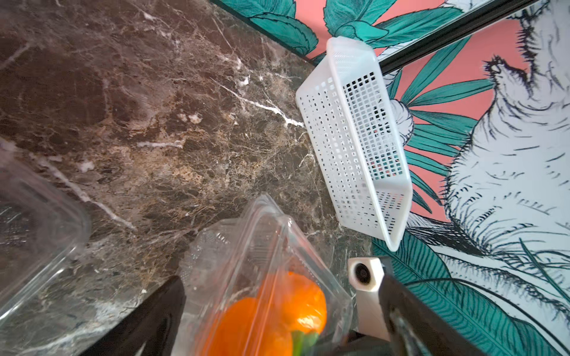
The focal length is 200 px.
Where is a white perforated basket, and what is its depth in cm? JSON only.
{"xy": [343, 100], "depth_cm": 29.1}
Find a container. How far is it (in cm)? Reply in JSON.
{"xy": [44, 223], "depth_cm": 14.2}
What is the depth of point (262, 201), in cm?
28.6
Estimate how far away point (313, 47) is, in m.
0.472
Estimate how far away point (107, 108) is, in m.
0.179
